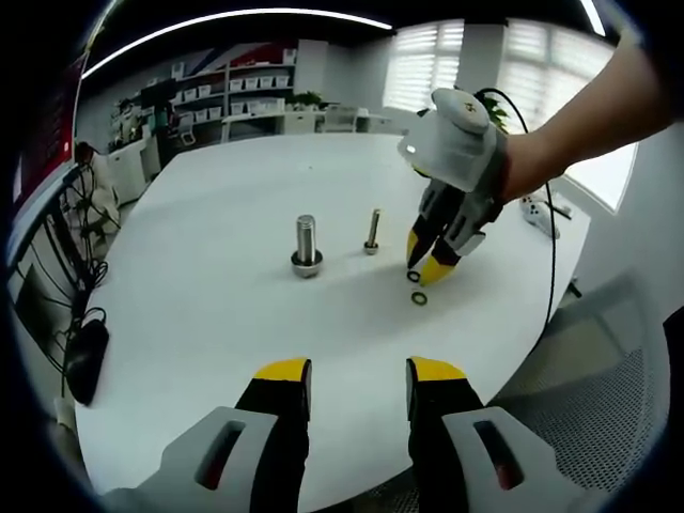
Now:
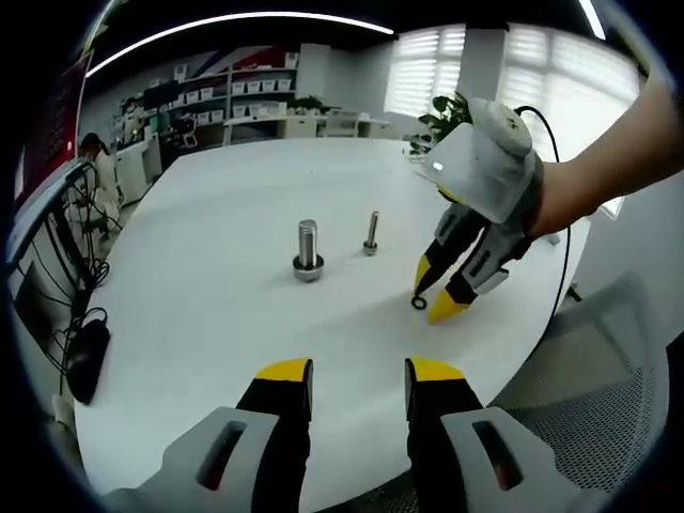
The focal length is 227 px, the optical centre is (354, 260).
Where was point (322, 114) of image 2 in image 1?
[320, 110]
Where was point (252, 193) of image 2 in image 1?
[251, 190]
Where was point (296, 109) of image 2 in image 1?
[294, 105]
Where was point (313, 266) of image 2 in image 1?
[312, 262]
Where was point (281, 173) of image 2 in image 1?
[279, 169]
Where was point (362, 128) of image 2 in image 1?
[361, 124]
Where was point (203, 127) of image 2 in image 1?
[201, 125]
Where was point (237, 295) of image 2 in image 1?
[236, 292]
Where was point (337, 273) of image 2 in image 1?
[337, 270]
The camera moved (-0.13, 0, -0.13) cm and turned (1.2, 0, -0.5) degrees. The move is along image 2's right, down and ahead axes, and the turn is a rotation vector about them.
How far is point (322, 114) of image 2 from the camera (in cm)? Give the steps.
In image 1: (320, 110)
Lens distortion: too large to triangulate
Estimated depth ≈ 264.1 cm
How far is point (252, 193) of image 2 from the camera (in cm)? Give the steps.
In image 1: (251, 190)
Lens distortion: too large to triangulate
Estimated depth ≈ 42.2 cm
